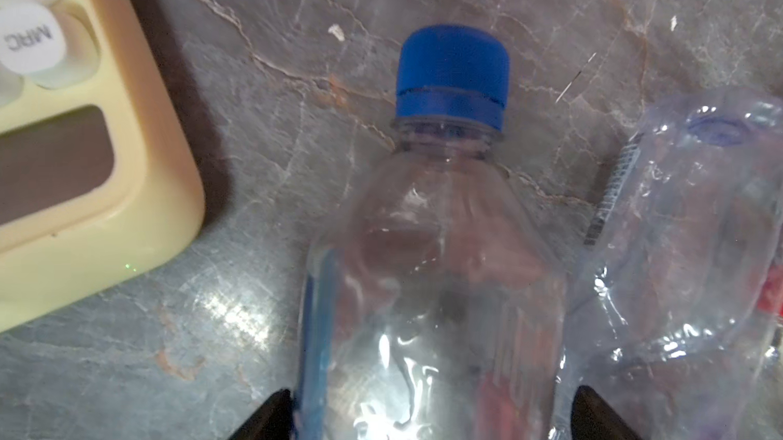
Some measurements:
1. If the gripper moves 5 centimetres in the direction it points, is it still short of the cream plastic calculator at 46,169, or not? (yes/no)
no
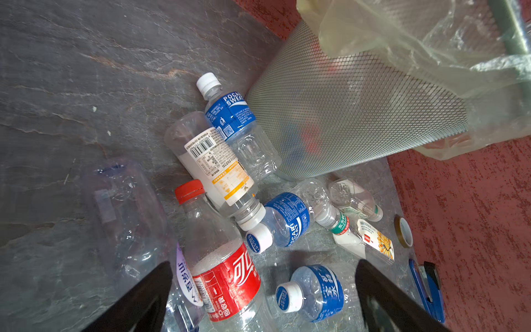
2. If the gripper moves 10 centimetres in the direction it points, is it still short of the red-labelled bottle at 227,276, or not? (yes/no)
no
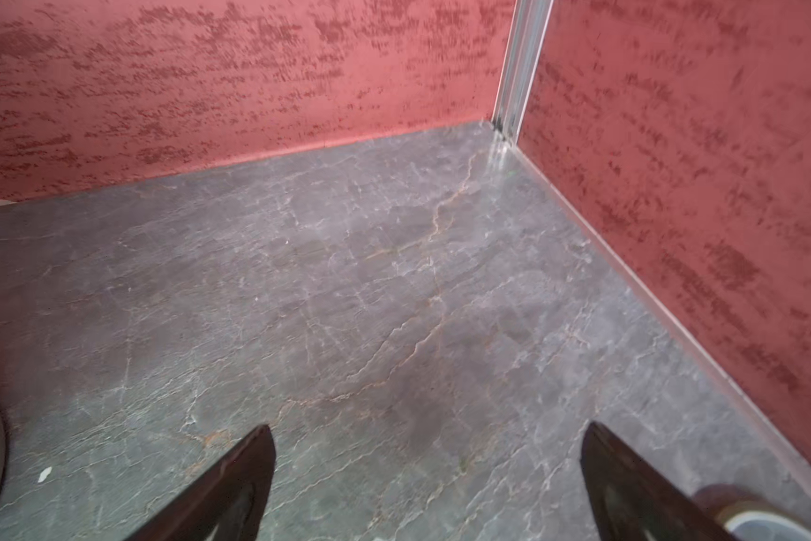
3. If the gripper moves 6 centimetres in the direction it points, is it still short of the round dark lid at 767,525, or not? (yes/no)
no
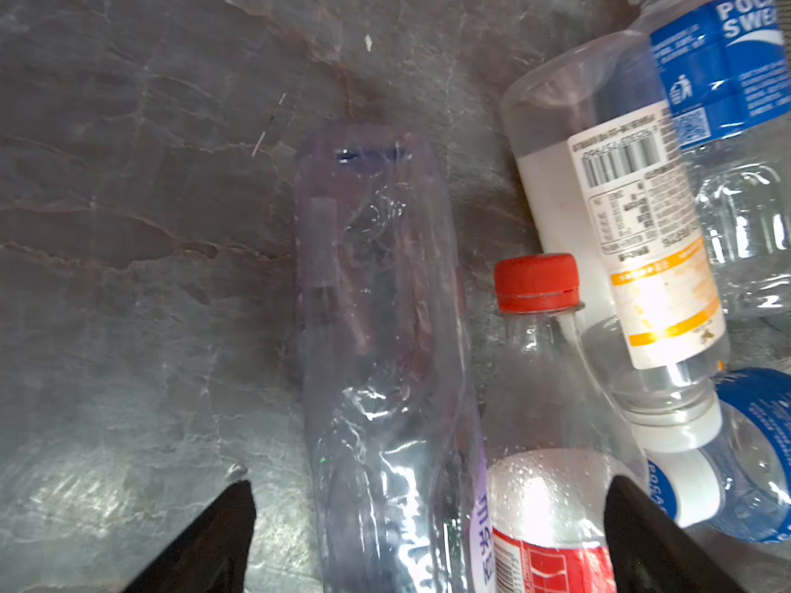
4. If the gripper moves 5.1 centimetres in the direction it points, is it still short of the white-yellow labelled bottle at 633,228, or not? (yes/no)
yes
